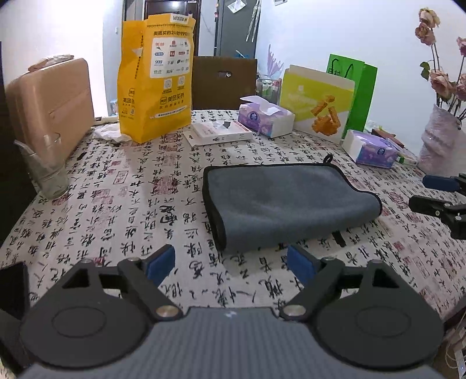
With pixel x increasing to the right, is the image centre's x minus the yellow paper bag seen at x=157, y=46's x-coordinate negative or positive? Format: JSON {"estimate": "positive"}
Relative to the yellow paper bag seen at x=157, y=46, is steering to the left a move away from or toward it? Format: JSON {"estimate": "toward"}
